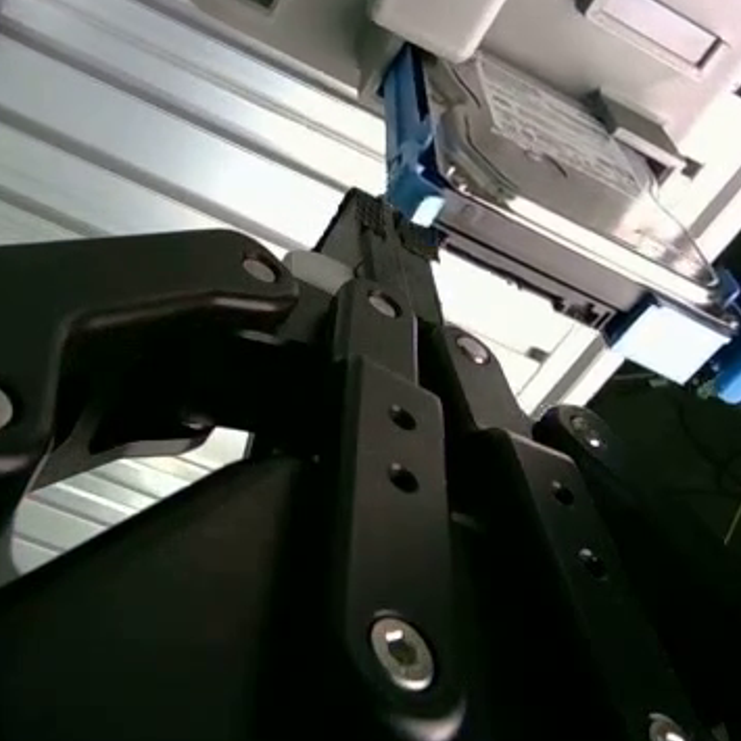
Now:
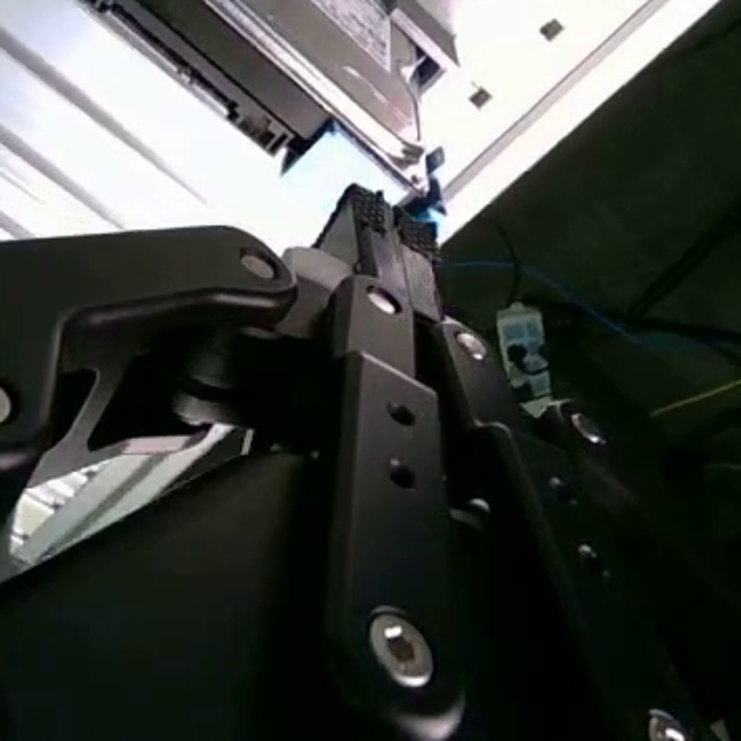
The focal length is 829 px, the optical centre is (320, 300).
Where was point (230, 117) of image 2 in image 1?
[557, 308]
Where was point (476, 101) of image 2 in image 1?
[689, 172]
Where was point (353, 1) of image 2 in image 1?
[588, 139]
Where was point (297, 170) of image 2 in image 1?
[625, 340]
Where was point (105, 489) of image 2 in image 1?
hidden
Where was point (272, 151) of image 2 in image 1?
[597, 326]
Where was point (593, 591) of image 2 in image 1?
on the gripper
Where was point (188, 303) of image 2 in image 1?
on the gripper
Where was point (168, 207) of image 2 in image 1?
hidden
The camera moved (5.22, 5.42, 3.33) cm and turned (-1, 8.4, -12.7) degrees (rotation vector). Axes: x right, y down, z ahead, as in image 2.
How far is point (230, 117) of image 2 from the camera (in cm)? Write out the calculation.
Same point in image 1: (557, 308)
Lens distortion: small
Corrected for the turn = (557, 308) rotated by (1, -8.4, 12.7) degrees = (425, 331)
Shift in y = 331 - 117 = 214 px
Pixels from centre = 331 - 300 = 31 px
Depth = (focal length * move down - pixels from centre * move ahead) / shift = (829 * 5.42 - 31 * 3.33) / 214 = (4493.18 - 103.23) / 214 = 4389.95 / 214 = 20.5 cm
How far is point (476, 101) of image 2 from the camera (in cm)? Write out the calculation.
Same point in image 1: (689, 172)
Lens distortion: small
Corrected for the turn = (689, 172) rotated by (1, -8.4, 12.7) degrees = (572, 232)
Shift in y = 232 - 101 = 131 px
Pixels from centre = 232 - 300 = -68 px
Depth = (focal length * move down - pixels from centre * move ahead) / shift = (829 * 5.42 - (-68) * 3.33) / 131 = (4493.18 - (-226.44)) / 131 = 4719.62 / 131 = 36.0 cm
